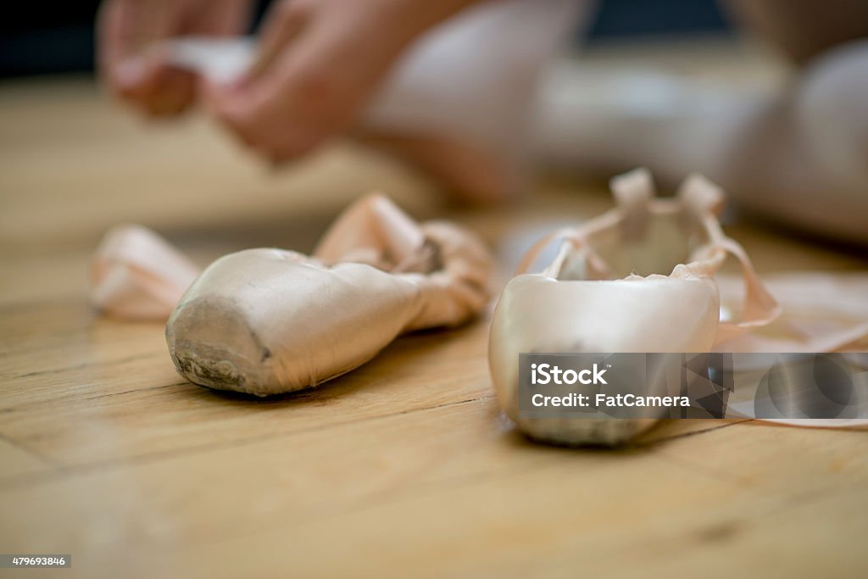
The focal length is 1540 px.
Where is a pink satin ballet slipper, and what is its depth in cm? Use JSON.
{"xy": [325, 302], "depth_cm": 71.0}
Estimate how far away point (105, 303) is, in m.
0.896
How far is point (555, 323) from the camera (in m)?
0.655
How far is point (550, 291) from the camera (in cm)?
67.1
